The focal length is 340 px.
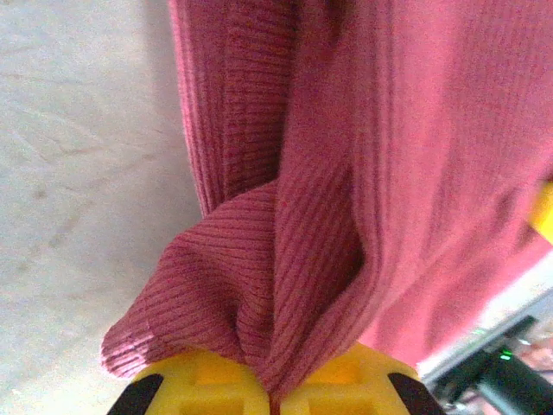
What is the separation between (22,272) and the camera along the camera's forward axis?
0.073 metres

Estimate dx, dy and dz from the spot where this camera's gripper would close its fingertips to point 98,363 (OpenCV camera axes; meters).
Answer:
(-0.051, 0.010, 0.005)

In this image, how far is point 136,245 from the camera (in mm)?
85

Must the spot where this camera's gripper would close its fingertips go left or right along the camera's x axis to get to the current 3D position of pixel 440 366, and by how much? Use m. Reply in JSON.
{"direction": "right", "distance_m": 0.162}

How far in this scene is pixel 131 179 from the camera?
0.248ft

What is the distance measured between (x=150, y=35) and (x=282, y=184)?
0.038m

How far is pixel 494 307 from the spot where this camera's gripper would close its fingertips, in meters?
0.312

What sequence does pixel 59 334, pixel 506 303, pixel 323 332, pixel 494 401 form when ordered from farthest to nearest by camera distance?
1. pixel 494 401
2. pixel 506 303
3. pixel 59 334
4. pixel 323 332

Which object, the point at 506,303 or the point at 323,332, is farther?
the point at 506,303

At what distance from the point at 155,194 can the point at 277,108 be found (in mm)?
35

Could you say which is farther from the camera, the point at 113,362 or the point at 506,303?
the point at 506,303

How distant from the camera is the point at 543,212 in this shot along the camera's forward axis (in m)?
0.140

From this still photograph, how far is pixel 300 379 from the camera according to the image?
0.198 feet

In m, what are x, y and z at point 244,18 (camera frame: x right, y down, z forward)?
(-0.005, -0.038, 0.067)

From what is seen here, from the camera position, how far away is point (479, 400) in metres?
0.399

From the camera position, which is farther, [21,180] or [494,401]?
[494,401]

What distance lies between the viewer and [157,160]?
0.251 feet

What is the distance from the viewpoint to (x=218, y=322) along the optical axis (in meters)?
0.071

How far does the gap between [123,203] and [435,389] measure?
0.390m

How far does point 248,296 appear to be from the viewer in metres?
0.071

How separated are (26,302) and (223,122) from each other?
0.200 ft

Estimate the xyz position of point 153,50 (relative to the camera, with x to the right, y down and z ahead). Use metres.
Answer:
(-0.023, -0.031, 0.065)

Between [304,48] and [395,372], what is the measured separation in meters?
0.066

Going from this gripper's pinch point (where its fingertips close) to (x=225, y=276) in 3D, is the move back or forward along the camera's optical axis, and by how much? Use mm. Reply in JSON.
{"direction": "back", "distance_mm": 20}

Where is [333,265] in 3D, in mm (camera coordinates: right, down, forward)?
(12, 11, 65)

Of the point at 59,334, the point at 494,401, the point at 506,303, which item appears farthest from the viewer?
the point at 494,401
